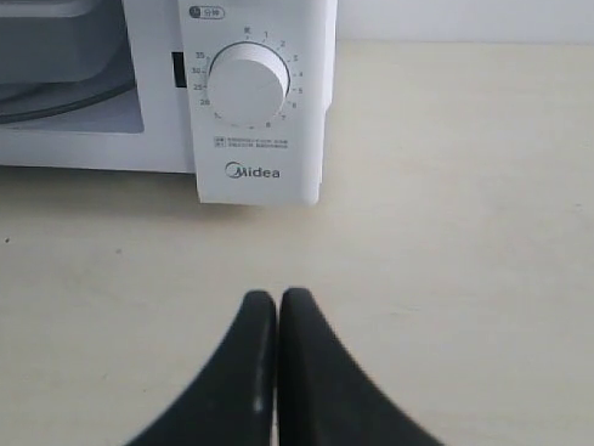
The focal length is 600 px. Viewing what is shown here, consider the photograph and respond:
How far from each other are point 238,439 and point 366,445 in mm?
14

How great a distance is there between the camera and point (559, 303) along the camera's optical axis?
1.176 feet

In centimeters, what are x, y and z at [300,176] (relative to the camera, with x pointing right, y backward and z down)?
(0.2, -37.7, -2.9)

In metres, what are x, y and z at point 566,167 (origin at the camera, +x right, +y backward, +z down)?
(0.206, -0.465, -0.043)

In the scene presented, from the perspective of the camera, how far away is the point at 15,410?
30.1cm

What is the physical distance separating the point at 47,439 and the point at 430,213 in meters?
0.270

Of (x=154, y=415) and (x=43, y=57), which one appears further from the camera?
(x=43, y=57)

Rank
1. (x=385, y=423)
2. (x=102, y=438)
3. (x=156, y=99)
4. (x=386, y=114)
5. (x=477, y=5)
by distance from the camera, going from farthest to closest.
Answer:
1. (x=477, y=5)
2. (x=386, y=114)
3. (x=156, y=99)
4. (x=102, y=438)
5. (x=385, y=423)

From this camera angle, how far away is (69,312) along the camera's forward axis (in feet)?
1.141

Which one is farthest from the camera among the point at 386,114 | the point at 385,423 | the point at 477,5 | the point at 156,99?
the point at 477,5

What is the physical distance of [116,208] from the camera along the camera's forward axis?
1.382ft

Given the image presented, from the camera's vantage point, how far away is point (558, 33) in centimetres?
63.3

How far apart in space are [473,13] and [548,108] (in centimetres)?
15.4

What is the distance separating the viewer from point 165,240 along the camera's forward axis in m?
0.397

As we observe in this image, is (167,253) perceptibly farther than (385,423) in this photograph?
Yes

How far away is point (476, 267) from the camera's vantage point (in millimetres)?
380

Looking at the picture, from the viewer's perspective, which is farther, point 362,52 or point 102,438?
point 362,52

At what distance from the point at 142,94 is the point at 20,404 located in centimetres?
18.9

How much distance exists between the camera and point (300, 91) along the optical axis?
1.115 ft

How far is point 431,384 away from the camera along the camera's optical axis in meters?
0.315

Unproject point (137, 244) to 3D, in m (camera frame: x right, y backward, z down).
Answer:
(-0.104, -0.392, 0.014)

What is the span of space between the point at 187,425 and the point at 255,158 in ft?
0.993

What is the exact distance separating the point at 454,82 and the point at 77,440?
450 mm
